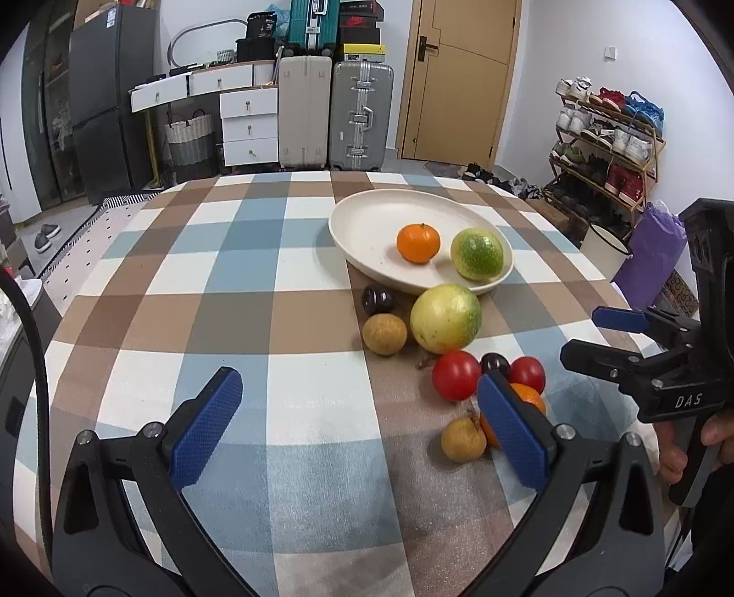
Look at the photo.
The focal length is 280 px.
which is nearer, pixel column 365, row 526 or pixel column 570, row 177
[A] pixel column 365, row 526 [B] pixel column 570, row 177
Answer: [A] pixel column 365, row 526
Is pixel column 380, row 183 more than 200 mm from where the picture was taken?
[A] No [B] Yes
Answer: [B] Yes
What's the depth to pixel column 389, row 95?
[A] 6949 mm [B] 4382 mm [C] 1743 mm [D] 2763 mm
Answer: [C] 1743 mm
More than 710 mm between the camera and pixel column 471, row 275?
[A] Yes [B] No
Answer: [B] No
Distance of pixel column 243, row 71 from the lens?
[A] 1379 mm [B] 771 mm
Answer: [A] 1379 mm
Depth to pixel column 283, row 326, please.
[A] 238 mm [B] 412 mm [C] 713 mm
Answer: [A] 238 mm
Can you measure pixel column 365, row 526 to pixel column 570, row 177?
[A] 4589 mm [B] 2290 mm
Answer: [B] 2290 mm
